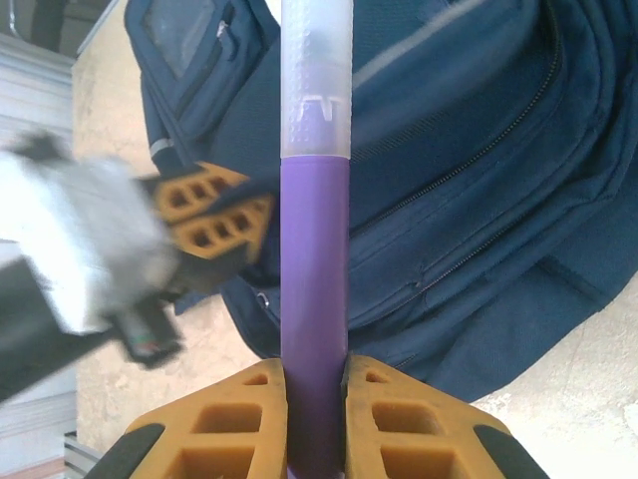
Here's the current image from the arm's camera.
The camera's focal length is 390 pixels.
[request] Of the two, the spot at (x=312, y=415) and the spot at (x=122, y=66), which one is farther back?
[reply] the spot at (x=122, y=66)
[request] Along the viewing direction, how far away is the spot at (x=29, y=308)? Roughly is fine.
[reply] 16 cm
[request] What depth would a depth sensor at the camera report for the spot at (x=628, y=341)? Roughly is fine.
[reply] 19 cm
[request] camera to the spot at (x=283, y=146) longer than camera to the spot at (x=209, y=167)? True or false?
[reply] false
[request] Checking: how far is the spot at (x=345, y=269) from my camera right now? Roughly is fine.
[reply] 8 cm
